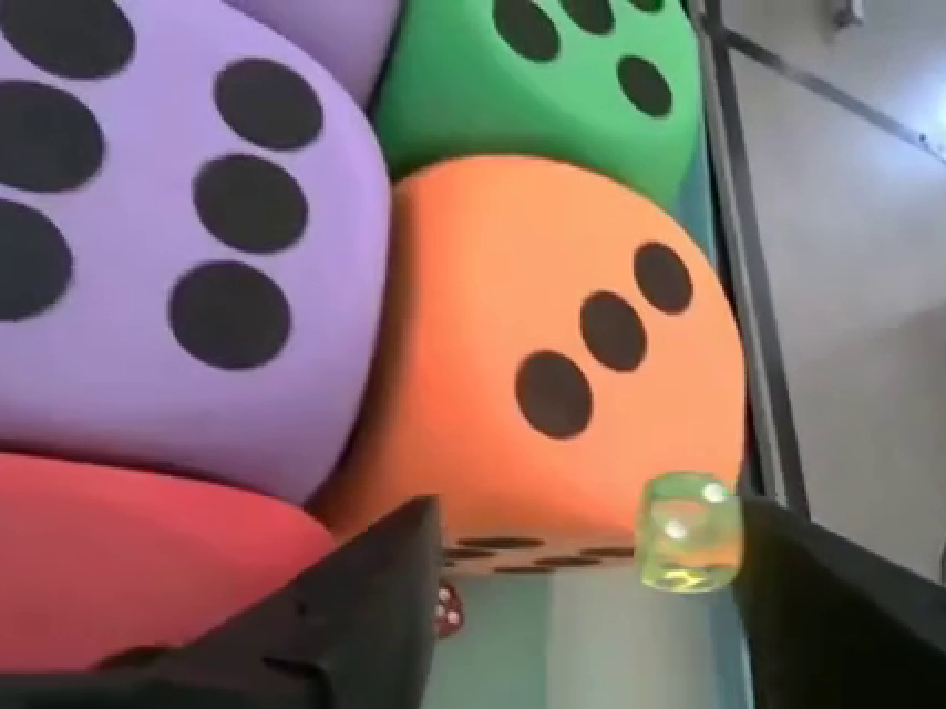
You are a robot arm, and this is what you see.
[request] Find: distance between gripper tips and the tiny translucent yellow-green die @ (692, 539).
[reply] about 2 cm
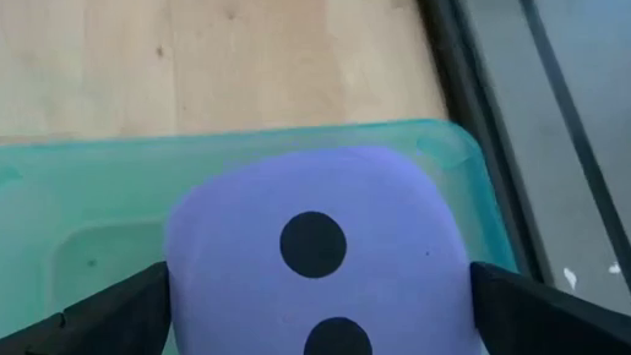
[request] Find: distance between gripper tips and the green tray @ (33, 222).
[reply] about 14 cm
